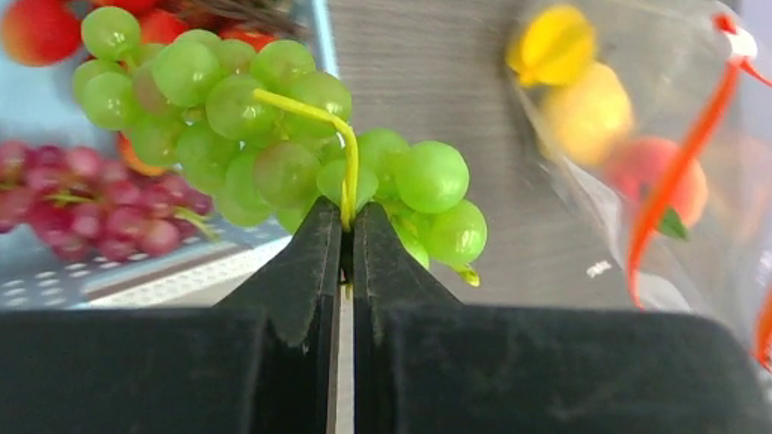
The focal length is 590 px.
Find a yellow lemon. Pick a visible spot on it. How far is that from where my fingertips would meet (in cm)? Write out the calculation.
Where the fingertips would meet: pixel (343, 209), depth ≈ 14.9 cm
Yellow lemon: pixel (589, 117), depth ≈ 45.3 cm
Ahead = object depth - fingertip depth = 45.3 - 14.9 = 30.4 cm
Right of the fingertips ≈ 18.5 cm
Down from the fingertips ≈ -3.6 cm
Distance = √(ahead² + right² + down²) = √(30.4² + 18.5² + (-3.6)²) = 35.8 cm
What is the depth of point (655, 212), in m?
0.34
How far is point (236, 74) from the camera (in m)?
0.17
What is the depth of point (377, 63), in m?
0.43
